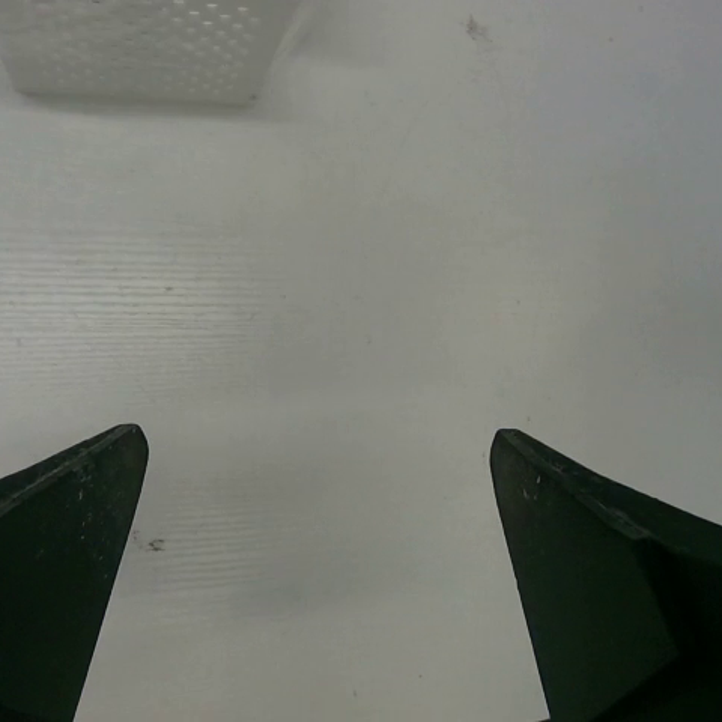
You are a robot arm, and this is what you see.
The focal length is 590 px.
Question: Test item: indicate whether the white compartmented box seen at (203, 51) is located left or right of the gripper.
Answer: I'd say left.

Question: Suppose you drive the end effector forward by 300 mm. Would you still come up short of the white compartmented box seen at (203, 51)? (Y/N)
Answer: N.

